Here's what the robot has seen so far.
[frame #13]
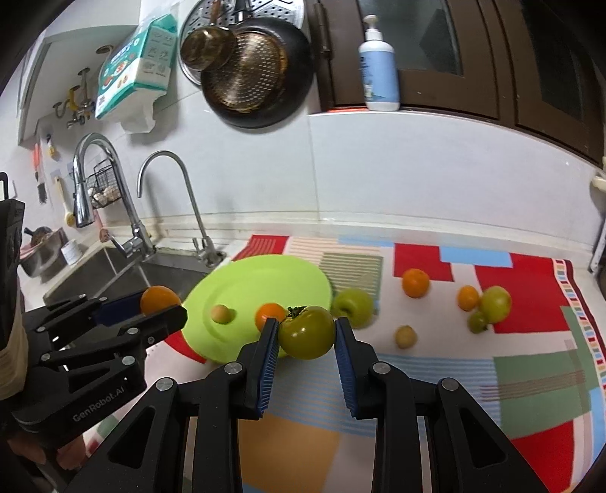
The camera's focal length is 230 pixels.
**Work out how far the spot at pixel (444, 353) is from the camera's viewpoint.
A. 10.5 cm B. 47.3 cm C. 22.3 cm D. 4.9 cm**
C.

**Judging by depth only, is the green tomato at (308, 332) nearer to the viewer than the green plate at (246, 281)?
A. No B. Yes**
B.

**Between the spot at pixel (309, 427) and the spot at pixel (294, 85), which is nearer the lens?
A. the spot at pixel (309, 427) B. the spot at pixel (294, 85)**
A.

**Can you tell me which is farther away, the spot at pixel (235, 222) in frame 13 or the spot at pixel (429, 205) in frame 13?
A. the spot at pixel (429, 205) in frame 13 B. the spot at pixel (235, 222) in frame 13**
B.

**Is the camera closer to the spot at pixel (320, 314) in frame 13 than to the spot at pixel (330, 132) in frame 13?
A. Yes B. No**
A.

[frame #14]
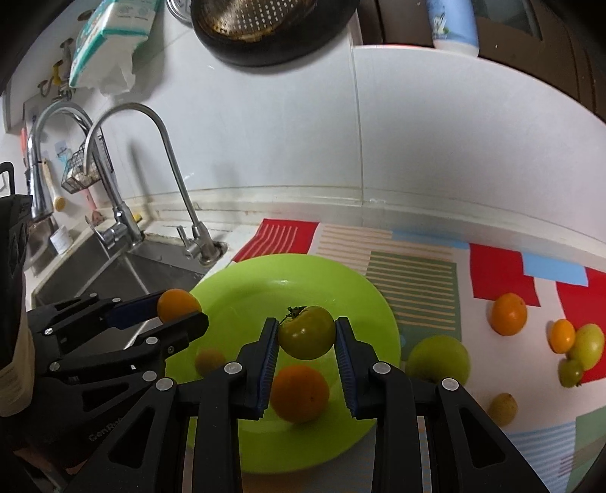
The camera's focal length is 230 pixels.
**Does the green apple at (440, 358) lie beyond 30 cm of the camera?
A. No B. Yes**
A.

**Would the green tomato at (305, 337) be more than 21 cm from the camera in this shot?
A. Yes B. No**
B.

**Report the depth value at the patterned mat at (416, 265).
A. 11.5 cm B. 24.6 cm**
B.

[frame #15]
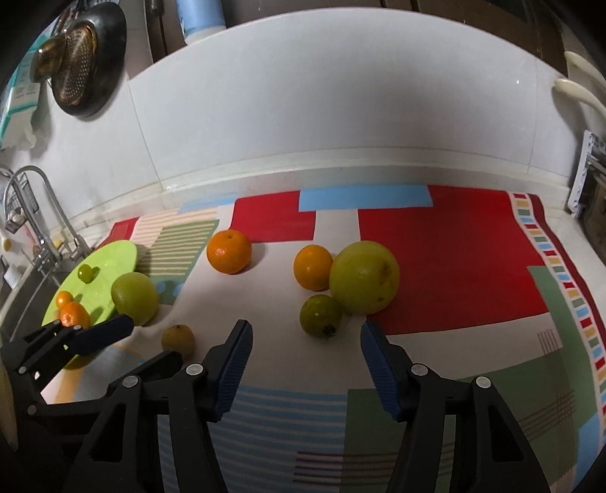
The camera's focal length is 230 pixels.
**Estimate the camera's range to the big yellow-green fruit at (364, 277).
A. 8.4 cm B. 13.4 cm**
B.

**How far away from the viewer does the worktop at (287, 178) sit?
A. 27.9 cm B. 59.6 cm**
A.

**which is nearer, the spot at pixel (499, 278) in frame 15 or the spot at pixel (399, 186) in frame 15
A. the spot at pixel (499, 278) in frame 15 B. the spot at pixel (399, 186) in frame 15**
A.

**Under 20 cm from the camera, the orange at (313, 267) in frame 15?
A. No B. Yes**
B.

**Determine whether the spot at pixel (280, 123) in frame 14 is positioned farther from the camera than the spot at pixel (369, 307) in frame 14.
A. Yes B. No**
A.

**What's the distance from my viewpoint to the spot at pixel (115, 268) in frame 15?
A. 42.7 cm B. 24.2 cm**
B.

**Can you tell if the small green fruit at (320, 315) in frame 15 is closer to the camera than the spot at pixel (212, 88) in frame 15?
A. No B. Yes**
B.

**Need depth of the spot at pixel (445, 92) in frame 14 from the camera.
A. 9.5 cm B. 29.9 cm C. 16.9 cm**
C.

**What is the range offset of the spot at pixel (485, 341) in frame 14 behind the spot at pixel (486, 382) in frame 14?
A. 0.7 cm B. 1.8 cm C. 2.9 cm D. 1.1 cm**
C.

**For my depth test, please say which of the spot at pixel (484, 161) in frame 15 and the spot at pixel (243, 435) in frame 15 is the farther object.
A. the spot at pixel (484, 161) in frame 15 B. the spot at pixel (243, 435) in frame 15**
A.

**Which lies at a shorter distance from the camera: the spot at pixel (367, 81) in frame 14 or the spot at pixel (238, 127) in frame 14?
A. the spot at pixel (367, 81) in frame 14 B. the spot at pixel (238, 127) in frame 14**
A.

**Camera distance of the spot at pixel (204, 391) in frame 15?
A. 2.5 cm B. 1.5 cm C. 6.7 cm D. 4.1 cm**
C.

